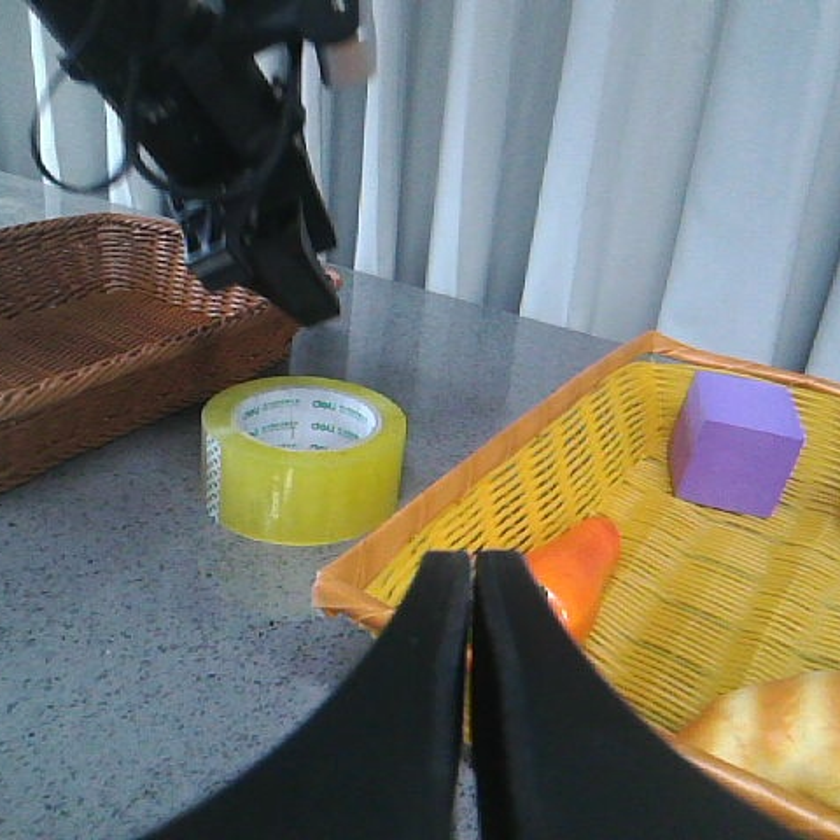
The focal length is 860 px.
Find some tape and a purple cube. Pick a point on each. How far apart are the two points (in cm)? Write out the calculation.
Tape: pixel (273, 427), depth ~ 51.0 cm
Purple cube: pixel (735, 445), depth ~ 49.3 cm
Gap in the image plane ~ 26.8 cm
Depth gap = 51.0 - 49.3 = 1.7 cm
Total distance = sqrt(gap in the image plane**2 + depth gap**2) = sqrt(26.8**2 + 1.7**2) = 26.9 cm
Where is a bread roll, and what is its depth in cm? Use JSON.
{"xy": [830, 735], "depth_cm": 29.7}
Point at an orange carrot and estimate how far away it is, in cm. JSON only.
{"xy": [573, 567], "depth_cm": 38.1}
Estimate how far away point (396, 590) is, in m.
0.325
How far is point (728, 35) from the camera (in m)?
0.684
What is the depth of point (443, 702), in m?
0.076
